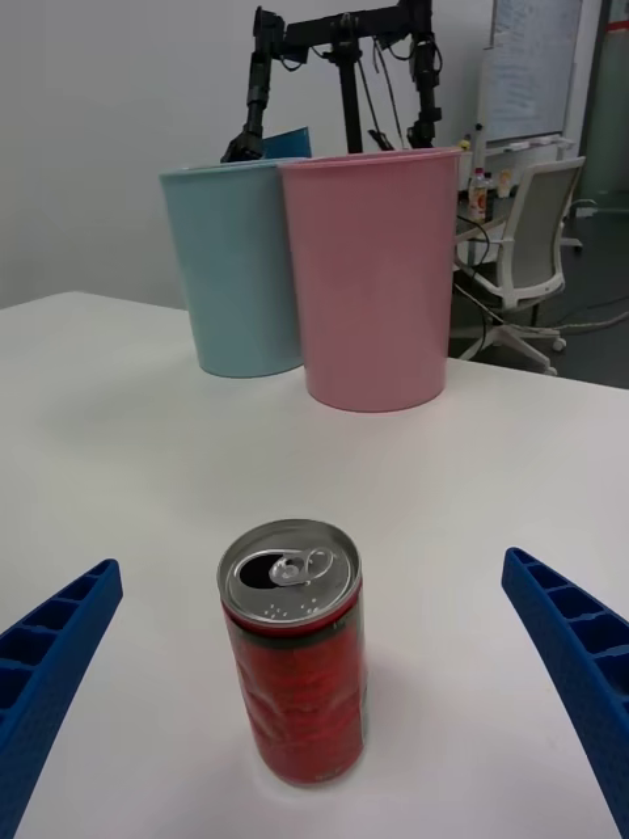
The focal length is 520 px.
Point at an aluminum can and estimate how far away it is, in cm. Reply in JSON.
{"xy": [294, 650], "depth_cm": 17.0}
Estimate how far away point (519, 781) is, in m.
0.209
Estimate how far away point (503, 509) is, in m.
0.359
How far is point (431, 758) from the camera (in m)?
0.220
